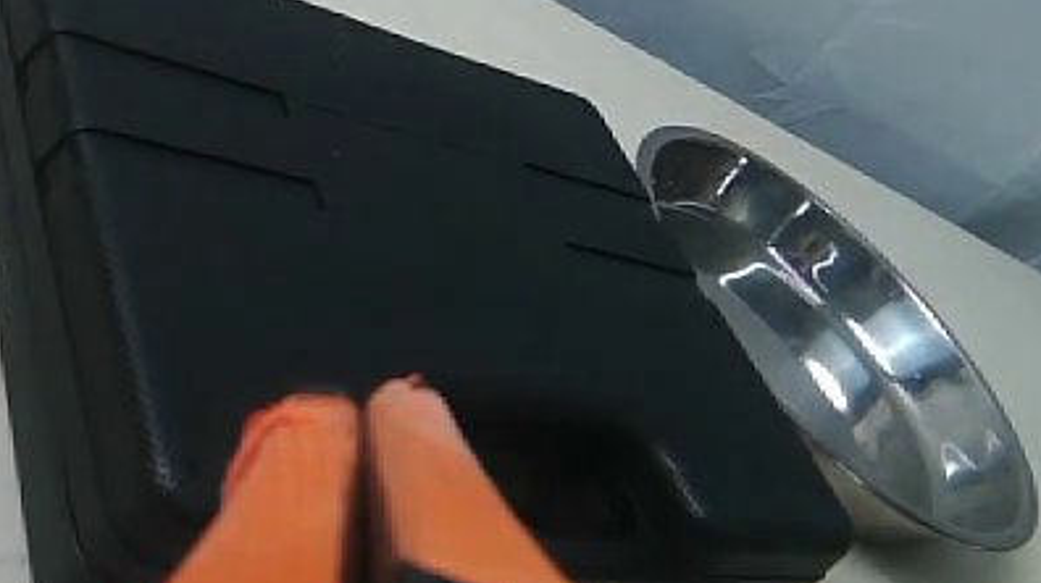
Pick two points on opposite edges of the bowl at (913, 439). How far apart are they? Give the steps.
Physical size ≈ 22.9 cm
Edge pixels: (718, 138), (980, 548)
Apparent size = √((980 - 718)² + (548 - 138)²) = 487 px
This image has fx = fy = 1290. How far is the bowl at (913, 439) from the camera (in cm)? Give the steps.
Depth = focal length · physical size / apparent size = 1290 · 22.9 / 487 = 60.7 cm
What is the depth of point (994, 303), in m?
0.892
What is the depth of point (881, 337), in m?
0.671
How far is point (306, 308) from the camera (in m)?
0.331
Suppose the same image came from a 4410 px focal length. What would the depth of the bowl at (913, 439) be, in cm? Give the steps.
Depth = focal length · physical size / apparent size = 4410 · 22.9 / 487 = 207.4 cm
